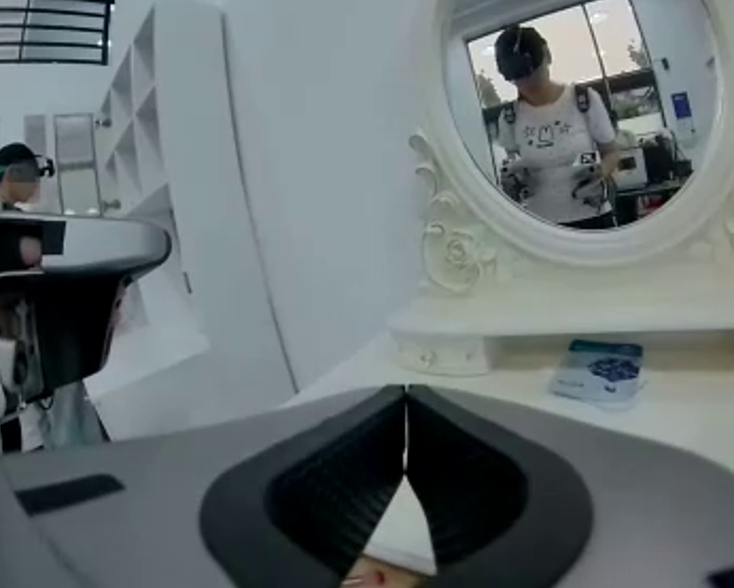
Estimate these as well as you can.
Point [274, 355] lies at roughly 1.140 m from the camera.
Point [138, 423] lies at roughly 0.794 m from the camera.
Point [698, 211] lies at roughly 0.299 m from the camera.
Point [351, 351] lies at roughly 0.927 m from the camera.
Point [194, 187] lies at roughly 0.889 m from the camera.
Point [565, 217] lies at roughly 0.448 m from the camera.
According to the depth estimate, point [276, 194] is 0.917 m from the camera.
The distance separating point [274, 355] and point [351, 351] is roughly 0.355 m.
